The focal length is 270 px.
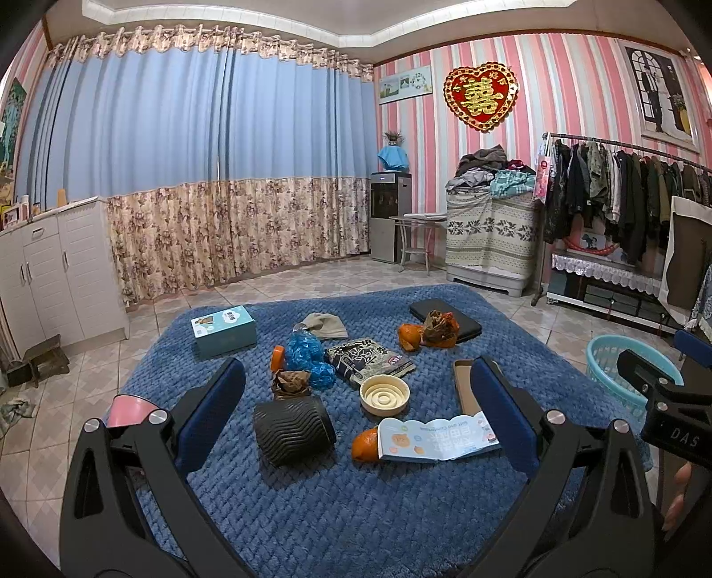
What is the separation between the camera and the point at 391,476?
217 millimetres

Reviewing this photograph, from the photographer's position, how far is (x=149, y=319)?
1635mm

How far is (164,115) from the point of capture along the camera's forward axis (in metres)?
1.573

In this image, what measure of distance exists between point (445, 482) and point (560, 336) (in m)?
1.640

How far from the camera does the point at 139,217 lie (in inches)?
66.32

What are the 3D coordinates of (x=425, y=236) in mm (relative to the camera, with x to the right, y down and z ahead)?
(735, -490, 2817)

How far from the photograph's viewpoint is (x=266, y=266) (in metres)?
2.661

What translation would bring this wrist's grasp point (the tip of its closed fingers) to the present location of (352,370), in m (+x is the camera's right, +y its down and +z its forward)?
(-0.004, 0.086, 0.237)

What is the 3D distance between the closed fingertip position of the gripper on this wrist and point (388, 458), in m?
0.155

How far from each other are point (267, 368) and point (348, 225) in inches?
113.95

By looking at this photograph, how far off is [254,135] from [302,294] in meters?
1.574

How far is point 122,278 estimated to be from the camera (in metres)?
1.638

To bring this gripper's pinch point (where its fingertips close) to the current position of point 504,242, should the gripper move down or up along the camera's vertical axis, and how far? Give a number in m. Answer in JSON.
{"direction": "up", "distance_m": 0.356}

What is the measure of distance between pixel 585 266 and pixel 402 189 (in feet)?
6.749

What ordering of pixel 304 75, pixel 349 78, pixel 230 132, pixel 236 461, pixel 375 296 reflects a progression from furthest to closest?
1. pixel 349 78
2. pixel 304 75
3. pixel 230 132
4. pixel 375 296
5. pixel 236 461

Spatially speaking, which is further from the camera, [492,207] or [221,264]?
[221,264]

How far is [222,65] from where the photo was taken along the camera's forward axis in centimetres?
172.1

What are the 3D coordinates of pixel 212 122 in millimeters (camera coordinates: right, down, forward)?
(-1267, -1417, 1888)

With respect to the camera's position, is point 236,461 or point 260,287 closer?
point 236,461

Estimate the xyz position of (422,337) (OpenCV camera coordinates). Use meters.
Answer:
(0.114, 0.092, 0.456)

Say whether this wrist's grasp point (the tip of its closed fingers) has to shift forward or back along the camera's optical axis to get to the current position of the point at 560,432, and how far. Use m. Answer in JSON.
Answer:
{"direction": "back", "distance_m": 0.077}

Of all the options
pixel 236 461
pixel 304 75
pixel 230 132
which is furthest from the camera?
pixel 304 75

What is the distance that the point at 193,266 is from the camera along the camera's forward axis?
211.5 cm

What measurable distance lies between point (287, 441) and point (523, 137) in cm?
280.4

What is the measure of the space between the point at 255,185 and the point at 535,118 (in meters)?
2.729

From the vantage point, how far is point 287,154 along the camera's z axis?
2482mm
